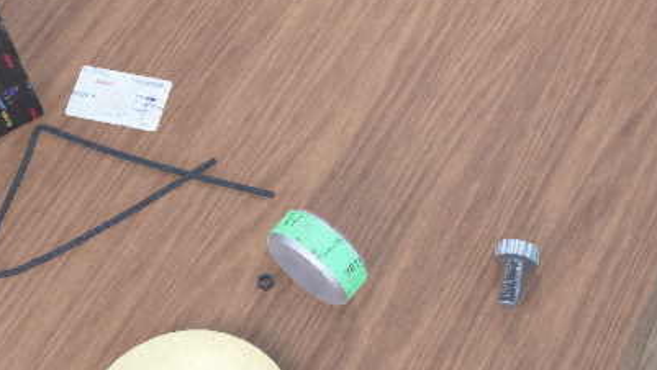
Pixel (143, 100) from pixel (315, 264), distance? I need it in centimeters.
26.9 cm.
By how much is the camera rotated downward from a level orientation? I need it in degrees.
63 degrees.
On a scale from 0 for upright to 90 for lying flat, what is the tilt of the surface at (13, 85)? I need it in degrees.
0 degrees.
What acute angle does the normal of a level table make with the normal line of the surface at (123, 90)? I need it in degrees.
0 degrees.
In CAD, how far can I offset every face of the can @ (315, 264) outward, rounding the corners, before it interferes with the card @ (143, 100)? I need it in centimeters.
17.0 cm.
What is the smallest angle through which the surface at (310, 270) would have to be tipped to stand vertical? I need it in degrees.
1 degree.
